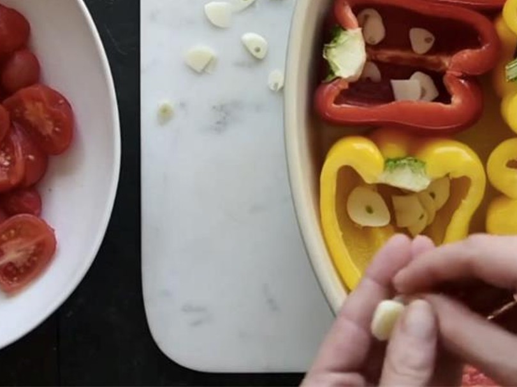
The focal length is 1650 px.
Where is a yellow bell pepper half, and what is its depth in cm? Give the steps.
Position in the image: (391, 180)
Edge pixels: (321, 219), (479, 160)
Size in the image = √((479 − 321)² + (219 − 160)²) = 169 px
Physical size ≈ 8.2 cm
Distance = focal length × physical size / size in the image = 1650 × 8.2 / 169 = 80.1 cm
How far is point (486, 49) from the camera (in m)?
0.81
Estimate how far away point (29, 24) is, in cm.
87.4
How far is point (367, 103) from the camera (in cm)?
81.6
